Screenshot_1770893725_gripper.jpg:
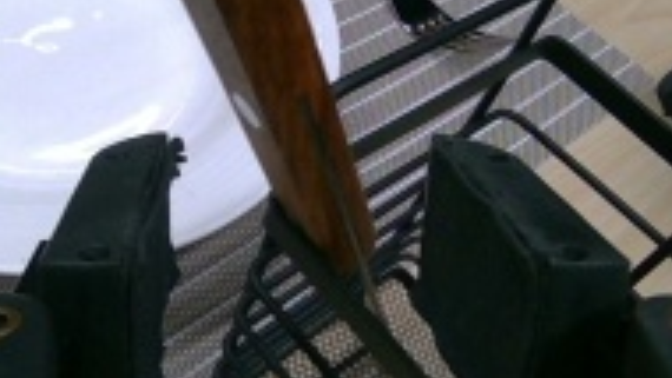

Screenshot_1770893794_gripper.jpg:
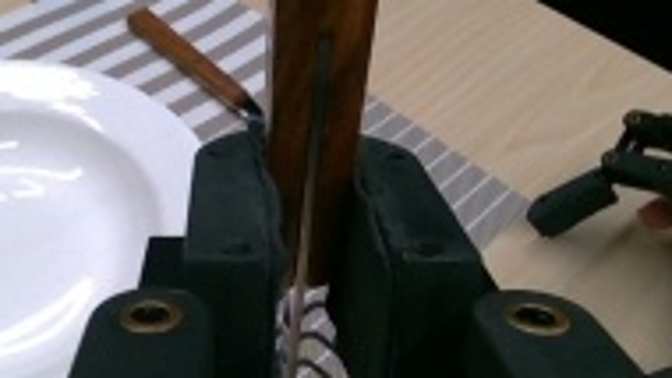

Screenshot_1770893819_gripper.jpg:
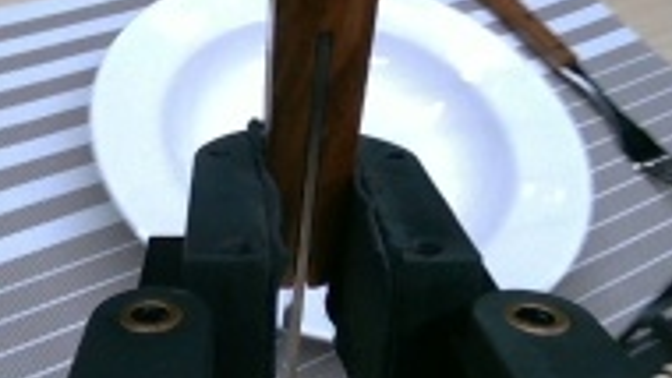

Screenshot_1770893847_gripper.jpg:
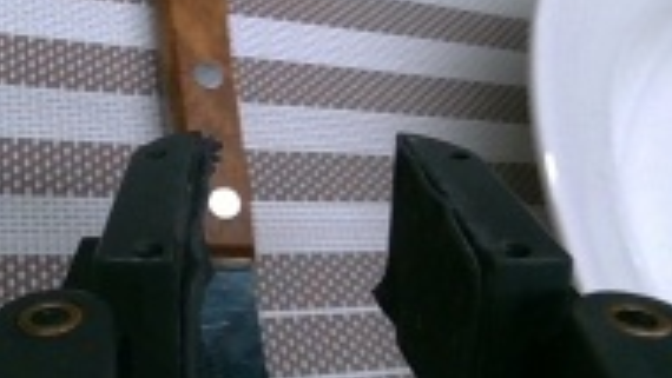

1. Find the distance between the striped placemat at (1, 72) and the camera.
around 5.5 inches
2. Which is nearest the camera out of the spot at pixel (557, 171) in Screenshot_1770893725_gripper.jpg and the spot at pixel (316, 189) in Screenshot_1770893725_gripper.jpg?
the spot at pixel (316, 189) in Screenshot_1770893725_gripper.jpg
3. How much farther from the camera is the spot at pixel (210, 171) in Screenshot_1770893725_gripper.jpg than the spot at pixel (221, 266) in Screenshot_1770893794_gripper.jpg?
6.7 inches
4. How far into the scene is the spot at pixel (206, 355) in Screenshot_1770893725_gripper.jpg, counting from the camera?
around 9.5 inches
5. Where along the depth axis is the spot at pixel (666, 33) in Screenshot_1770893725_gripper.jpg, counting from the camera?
around 15.4 inches
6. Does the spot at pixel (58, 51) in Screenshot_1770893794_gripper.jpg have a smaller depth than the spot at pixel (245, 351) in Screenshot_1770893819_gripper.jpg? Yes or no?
no
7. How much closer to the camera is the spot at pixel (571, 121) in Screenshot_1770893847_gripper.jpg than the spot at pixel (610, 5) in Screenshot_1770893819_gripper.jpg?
12.9 inches
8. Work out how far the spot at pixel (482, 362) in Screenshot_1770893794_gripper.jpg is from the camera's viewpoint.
around 2.9 inches
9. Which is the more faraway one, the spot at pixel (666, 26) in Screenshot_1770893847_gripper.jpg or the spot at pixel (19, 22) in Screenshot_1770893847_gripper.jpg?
the spot at pixel (666, 26) in Screenshot_1770893847_gripper.jpg
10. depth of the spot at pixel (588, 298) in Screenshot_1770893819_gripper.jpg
around 13.4 inches
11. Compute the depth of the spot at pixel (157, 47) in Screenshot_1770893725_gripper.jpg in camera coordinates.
around 11.7 inches
